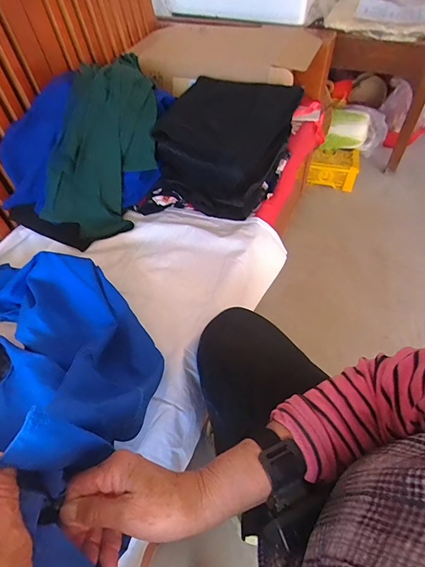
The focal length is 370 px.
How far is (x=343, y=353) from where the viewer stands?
1.067 m

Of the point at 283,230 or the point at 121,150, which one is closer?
the point at 121,150

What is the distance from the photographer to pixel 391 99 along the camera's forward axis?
1.627 meters

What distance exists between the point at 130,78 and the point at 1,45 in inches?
9.68

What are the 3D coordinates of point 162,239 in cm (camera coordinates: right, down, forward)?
(-10.1, -9.0, 74.2)

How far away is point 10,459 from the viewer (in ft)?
0.788

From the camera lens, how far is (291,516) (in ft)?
1.012

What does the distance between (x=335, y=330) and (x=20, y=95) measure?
0.990 meters

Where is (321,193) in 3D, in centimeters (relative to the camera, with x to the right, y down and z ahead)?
(43.5, -35.6, 146.4)

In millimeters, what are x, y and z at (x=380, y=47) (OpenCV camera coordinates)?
(576, -808, 1273)

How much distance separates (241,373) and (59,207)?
497 millimetres

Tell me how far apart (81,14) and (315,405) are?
998 millimetres

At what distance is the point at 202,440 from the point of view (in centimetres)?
82.6

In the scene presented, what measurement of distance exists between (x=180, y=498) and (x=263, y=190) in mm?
662

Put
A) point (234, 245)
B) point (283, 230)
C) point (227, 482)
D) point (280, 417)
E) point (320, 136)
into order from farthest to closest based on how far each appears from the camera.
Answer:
point (283, 230) → point (320, 136) → point (234, 245) → point (280, 417) → point (227, 482)

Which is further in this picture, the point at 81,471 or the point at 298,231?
the point at 298,231

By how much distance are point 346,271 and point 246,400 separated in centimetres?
85.0

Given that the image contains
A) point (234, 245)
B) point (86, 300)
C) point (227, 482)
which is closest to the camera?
point (227, 482)

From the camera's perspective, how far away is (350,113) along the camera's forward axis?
143.9cm

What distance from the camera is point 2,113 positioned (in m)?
0.725

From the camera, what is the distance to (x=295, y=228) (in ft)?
4.161

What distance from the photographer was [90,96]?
0.692 metres
